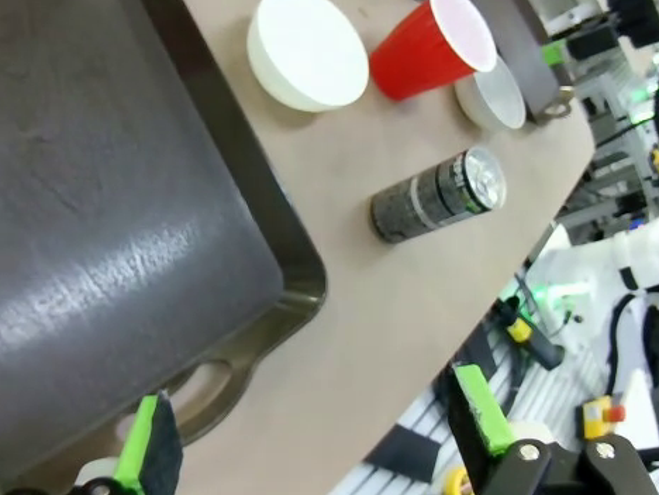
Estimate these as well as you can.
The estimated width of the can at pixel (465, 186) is 4.8 centimetres.
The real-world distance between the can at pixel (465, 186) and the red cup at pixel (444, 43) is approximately 14.7 centimetres.
